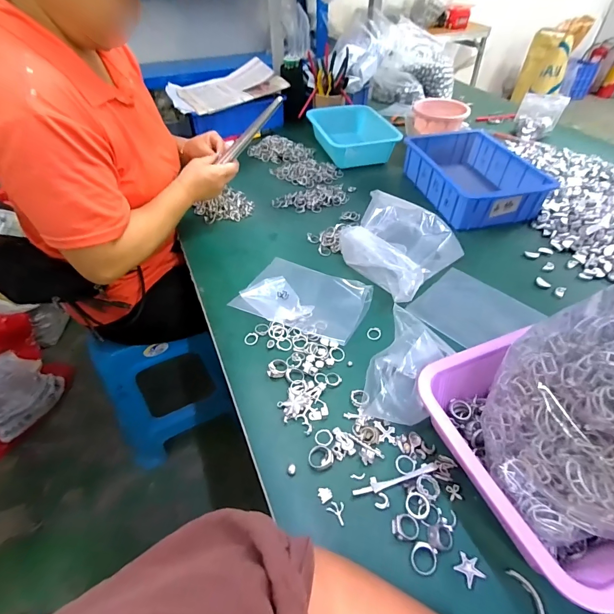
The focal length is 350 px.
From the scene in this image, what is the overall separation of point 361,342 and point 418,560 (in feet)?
0.860

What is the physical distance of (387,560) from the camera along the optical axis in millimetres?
332

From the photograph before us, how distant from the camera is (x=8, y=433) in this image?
1093mm

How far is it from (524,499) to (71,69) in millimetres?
752

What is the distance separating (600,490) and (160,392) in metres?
1.195

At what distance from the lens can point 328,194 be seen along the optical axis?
77.4 cm

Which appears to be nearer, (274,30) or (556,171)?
(556,171)

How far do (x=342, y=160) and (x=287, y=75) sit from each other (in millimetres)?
387

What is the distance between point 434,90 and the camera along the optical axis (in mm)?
1200

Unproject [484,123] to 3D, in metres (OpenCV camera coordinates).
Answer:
(0.553, -0.573, 1.085)

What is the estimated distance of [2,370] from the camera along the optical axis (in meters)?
1.146

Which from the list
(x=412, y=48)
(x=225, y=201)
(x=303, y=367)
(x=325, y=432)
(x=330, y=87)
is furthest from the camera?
(x=412, y=48)

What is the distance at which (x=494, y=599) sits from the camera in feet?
1.021

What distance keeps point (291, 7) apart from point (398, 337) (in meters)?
2.570

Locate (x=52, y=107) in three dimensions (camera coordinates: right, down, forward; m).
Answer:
(-0.328, -0.257, 0.447)

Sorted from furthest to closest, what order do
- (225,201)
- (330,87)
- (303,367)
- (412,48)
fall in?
(412,48)
(330,87)
(225,201)
(303,367)

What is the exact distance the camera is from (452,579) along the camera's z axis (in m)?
0.321

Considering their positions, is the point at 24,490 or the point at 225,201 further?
the point at 24,490

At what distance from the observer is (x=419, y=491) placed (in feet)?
1.201

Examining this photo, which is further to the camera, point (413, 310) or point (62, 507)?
point (62, 507)

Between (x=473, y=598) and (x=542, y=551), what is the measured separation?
0.087m

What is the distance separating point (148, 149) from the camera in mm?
627

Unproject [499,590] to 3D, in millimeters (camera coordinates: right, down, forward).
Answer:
(172, 254, 316)
